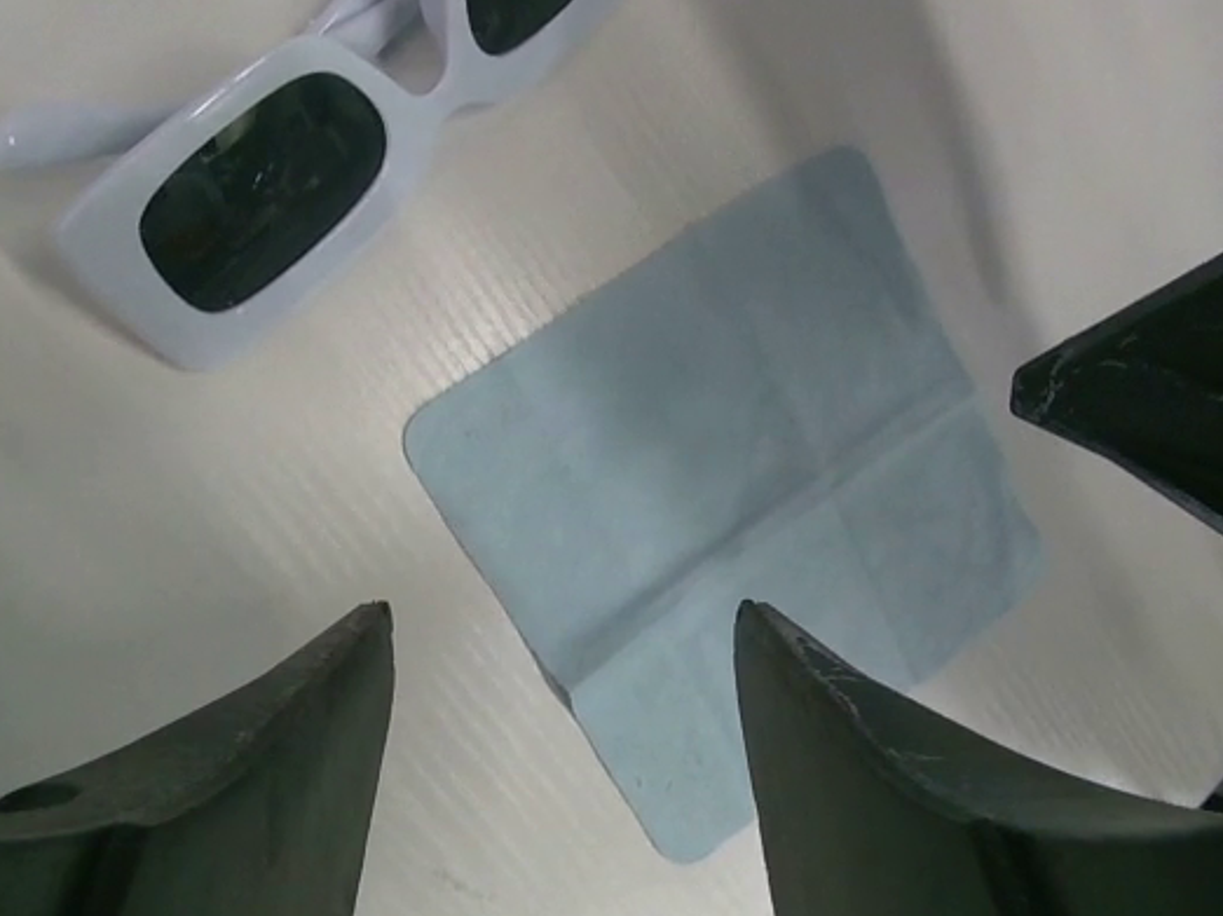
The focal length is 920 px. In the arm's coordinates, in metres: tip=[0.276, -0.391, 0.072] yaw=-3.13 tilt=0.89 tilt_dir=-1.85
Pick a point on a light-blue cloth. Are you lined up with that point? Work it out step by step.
Light-blue cloth: pixel (746, 422)
Going straight down, the gripper lands at: (480, 589)
Gap right in the image ≈ 0.066 m
Gap up in the image ≈ 0.037 m
Image right, in the arm's axes = (cos(yaw), sin(yaw)) = (cos(-3.13), sin(-3.13)) = (-1.000, -0.012)
Image up, in the arm's axes = (-sin(yaw), cos(yaw)) = (0.012, -1.000)
Move = gap right × image right + gap up × image up = 0.066 × (-1.000, -0.012) + 0.037 × (0.012, -1.000) = (-0.066, -0.038) m
New position = tip + move = (0.276, -0.391) + (-0.066, -0.038) = (0.210, -0.429) m
Length of the move = √((-0.066)² + (-0.038)²) = 0.076 m
Lined up (within 0.02 m)? 0.076 ≥ 0.02, so no
